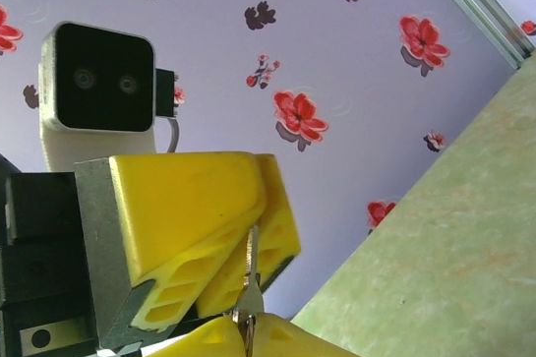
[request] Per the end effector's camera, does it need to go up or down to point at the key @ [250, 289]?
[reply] up
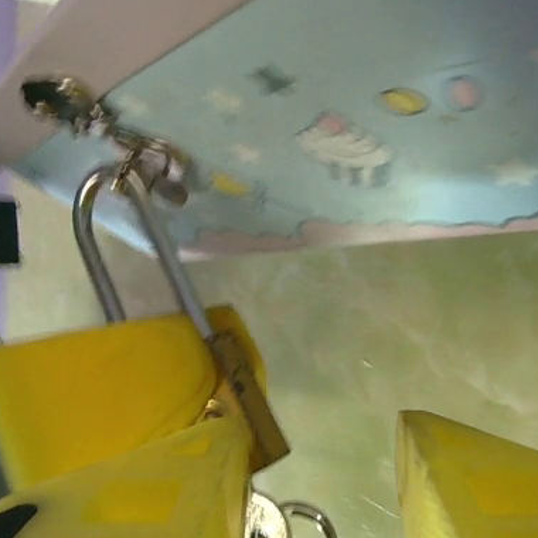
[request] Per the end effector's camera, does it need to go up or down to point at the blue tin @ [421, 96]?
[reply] up
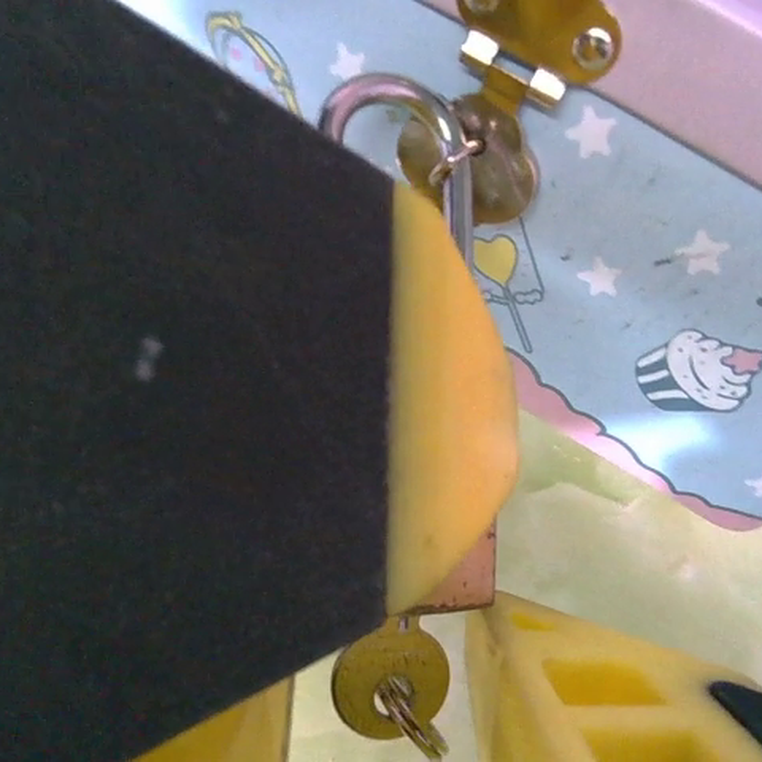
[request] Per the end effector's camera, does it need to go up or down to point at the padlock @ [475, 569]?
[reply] up
